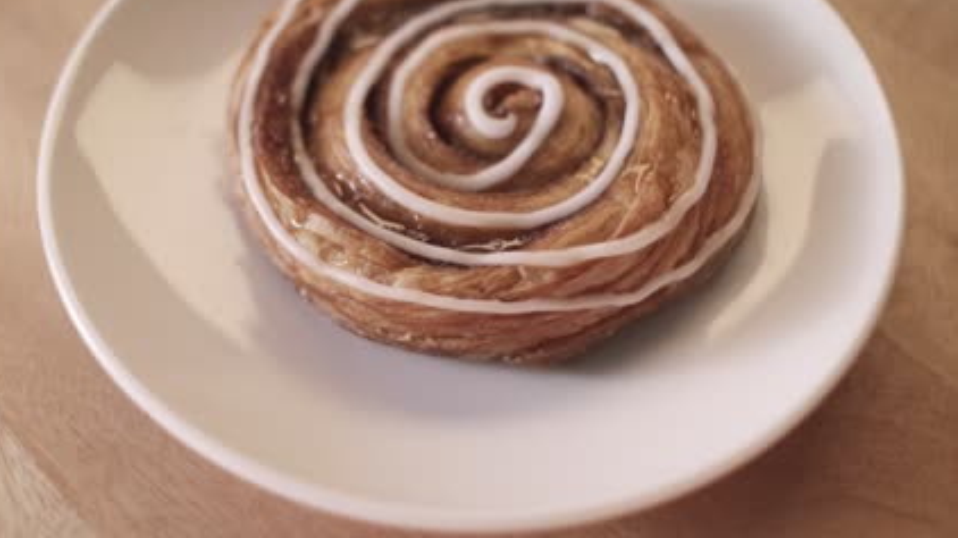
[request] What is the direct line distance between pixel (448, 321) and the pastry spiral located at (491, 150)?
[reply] Approx. 0.045 m
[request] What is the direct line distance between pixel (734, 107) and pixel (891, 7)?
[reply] Approx. 0.083 m
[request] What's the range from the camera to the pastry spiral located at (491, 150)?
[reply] Approx. 0.344 m
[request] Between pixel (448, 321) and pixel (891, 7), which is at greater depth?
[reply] Pixel (891, 7)
